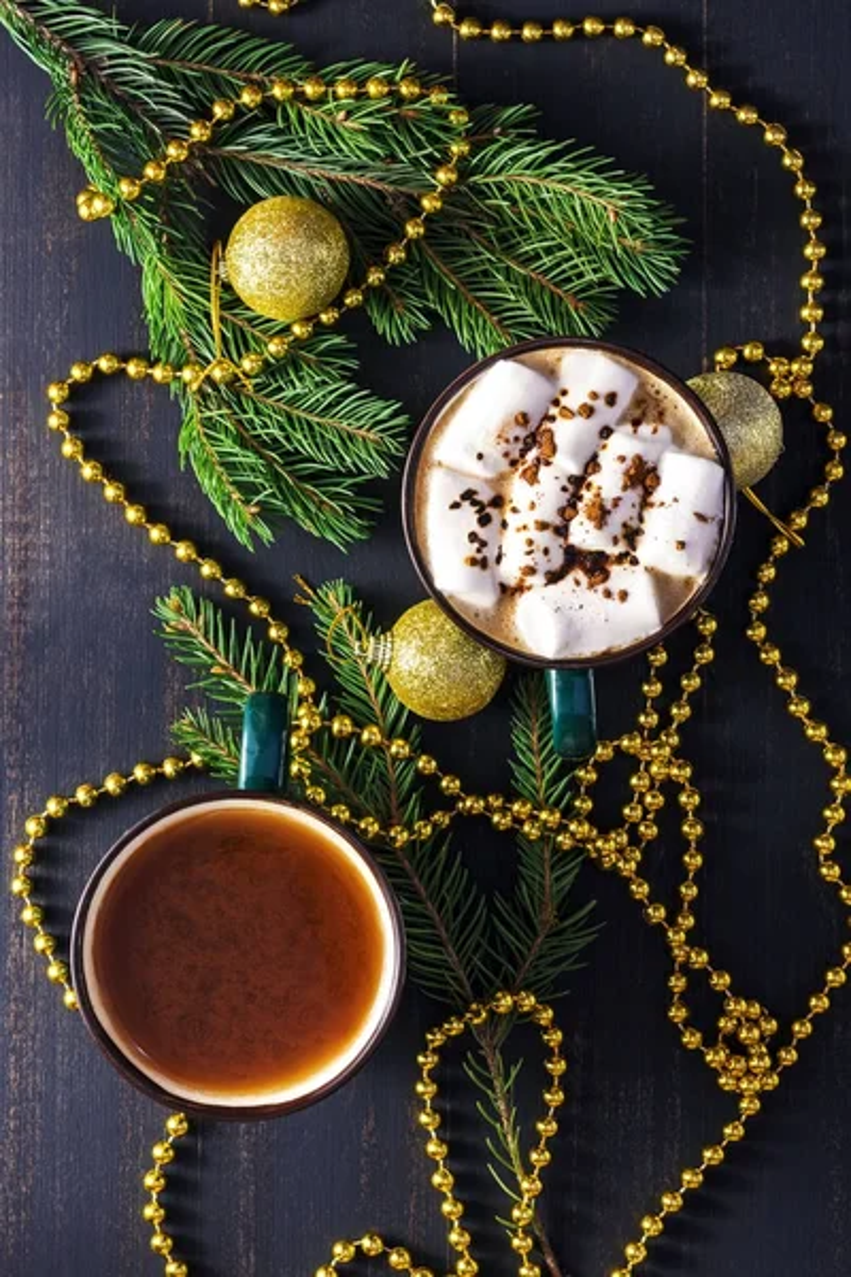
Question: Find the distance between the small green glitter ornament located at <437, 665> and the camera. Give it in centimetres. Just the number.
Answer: 65.1

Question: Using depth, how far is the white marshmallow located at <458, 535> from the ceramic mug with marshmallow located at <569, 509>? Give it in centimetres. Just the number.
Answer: 3.0

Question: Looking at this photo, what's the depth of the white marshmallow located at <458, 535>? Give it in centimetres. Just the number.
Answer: 63.1

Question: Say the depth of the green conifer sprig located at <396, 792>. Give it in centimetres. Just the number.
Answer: 67.3

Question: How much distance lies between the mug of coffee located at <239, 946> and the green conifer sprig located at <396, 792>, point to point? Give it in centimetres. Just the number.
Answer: 7.4

